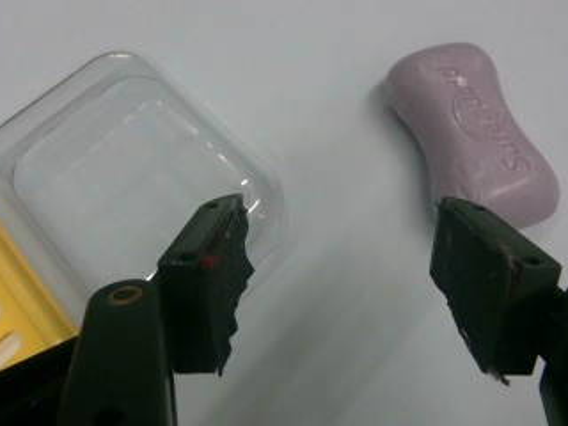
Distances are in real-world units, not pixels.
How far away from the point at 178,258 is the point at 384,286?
112mm

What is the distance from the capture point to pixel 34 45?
0.231m

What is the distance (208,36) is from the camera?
0.221 meters

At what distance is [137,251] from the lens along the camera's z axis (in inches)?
7.15

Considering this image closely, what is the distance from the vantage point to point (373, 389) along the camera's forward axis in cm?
15.2

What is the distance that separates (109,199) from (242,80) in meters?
0.091

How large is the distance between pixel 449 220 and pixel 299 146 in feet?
0.366

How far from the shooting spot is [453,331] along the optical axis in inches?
6.14

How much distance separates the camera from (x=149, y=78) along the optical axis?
0.215 metres

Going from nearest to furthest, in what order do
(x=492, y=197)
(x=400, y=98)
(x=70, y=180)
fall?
(x=492, y=197) < (x=400, y=98) < (x=70, y=180)

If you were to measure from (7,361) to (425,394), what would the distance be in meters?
0.170

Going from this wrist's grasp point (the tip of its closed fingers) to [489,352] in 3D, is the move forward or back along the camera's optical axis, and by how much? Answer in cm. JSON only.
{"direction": "back", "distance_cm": 4.0}

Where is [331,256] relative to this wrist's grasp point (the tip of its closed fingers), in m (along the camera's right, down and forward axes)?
(0.005, 0.012, 0.059)

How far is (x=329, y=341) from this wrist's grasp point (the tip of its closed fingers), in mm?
66

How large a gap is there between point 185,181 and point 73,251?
0.060 m

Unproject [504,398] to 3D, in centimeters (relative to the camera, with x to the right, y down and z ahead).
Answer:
(8.7, 7.3, 14.6)

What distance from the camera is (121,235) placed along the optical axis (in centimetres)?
18.5

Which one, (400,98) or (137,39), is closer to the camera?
(400,98)

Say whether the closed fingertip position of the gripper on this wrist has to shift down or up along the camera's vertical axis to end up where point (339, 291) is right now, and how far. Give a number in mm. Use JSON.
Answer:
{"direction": "down", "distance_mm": 27}

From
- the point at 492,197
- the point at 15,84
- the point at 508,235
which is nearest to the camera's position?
the point at 508,235

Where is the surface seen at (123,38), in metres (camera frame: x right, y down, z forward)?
(-0.092, -0.101, 0.226)

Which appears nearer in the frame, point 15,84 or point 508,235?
point 508,235

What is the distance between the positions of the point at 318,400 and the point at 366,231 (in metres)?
0.074

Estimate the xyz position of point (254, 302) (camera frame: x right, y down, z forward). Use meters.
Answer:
(-0.013, 0.039, 0.169)

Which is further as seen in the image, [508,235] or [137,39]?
[137,39]

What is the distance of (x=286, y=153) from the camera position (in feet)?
0.627

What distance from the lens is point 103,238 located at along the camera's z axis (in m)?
0.186
